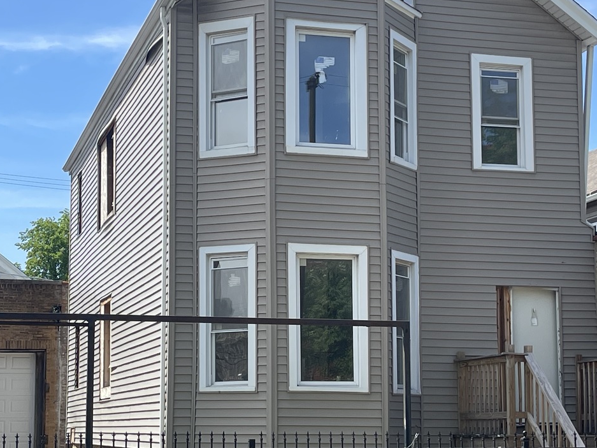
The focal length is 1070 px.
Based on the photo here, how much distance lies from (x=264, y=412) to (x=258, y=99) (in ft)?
14.8

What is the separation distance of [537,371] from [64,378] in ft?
46.0

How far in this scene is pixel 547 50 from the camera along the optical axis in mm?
17812

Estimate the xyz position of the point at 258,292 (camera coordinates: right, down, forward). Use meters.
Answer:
(-0.57, 0.97, 15.27)

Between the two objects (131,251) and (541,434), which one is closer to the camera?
(541,434)

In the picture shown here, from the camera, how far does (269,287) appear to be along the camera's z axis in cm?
1517

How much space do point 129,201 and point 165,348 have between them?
13.5 ft

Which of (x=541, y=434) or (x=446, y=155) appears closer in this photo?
(x=541, y=434)

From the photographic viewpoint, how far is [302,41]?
52.5ft

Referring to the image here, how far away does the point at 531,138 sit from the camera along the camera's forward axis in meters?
17.4

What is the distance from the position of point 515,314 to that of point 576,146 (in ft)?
9.89

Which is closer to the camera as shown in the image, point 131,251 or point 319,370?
point 319,370

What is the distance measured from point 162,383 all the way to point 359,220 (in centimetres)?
373

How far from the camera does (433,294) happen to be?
16673 millimetres

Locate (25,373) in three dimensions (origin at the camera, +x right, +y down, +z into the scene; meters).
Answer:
(-6.41, 3.49, 25.06)

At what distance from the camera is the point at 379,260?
15620 mm

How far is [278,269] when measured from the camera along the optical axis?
15351 mm

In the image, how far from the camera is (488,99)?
1755 centimetres

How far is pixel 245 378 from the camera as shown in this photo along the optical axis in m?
15.3

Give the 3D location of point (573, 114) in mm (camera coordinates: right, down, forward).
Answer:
(4551, -1815, 17746)

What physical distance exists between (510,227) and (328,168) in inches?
135
